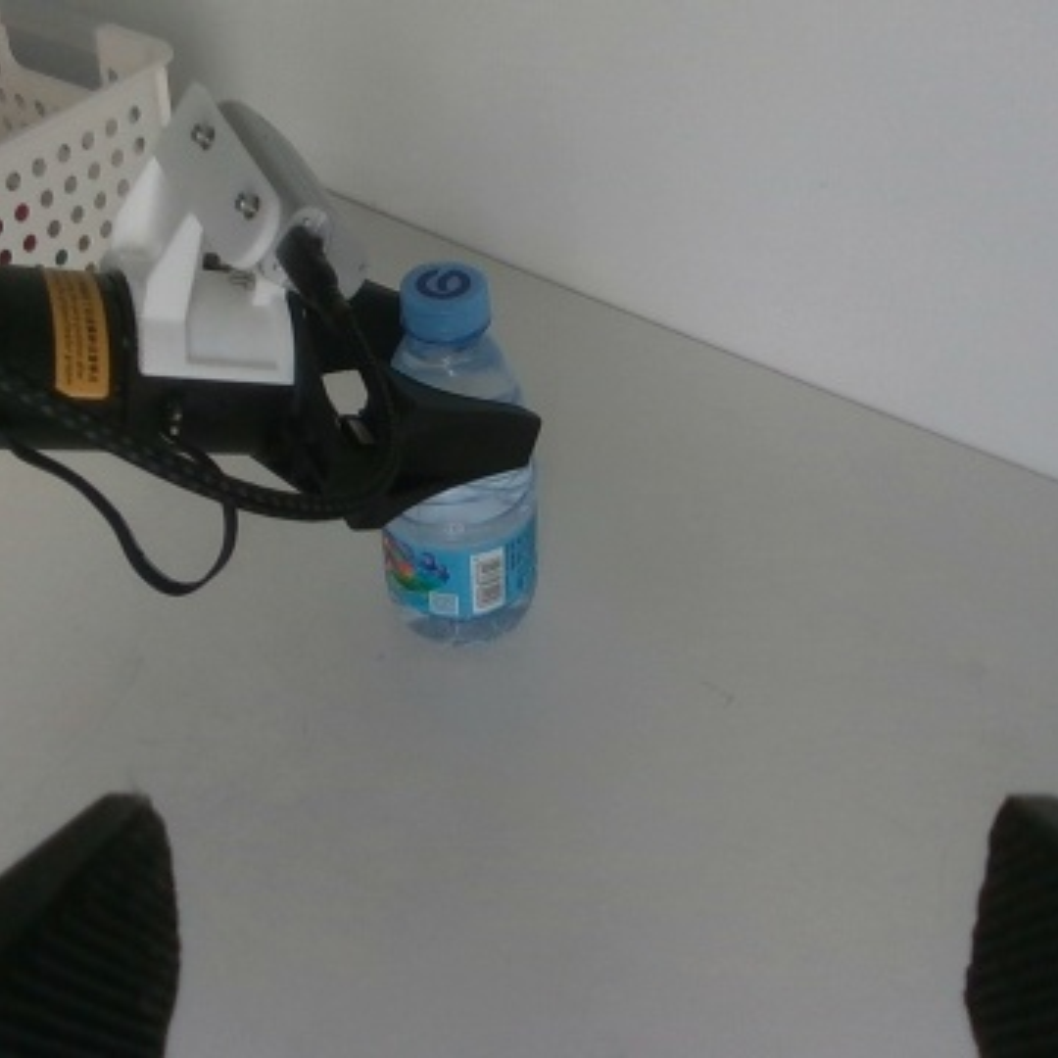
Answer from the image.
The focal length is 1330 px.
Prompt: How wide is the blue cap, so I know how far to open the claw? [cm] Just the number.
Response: 2.9

